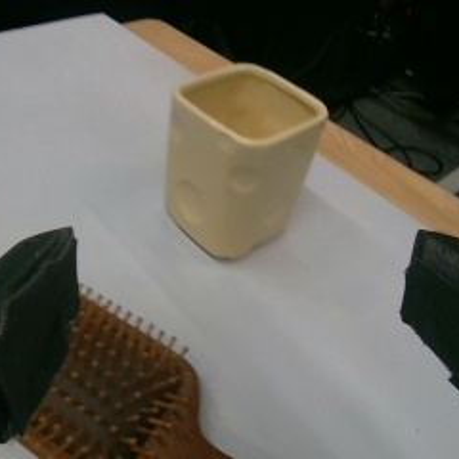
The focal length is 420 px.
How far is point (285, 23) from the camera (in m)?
1.329
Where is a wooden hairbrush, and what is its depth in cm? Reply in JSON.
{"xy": [119, 408], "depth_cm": 20.6}
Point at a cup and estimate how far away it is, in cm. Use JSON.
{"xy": [247, 119], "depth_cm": 31.4}
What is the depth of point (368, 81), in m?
1.677
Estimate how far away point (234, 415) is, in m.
0.234
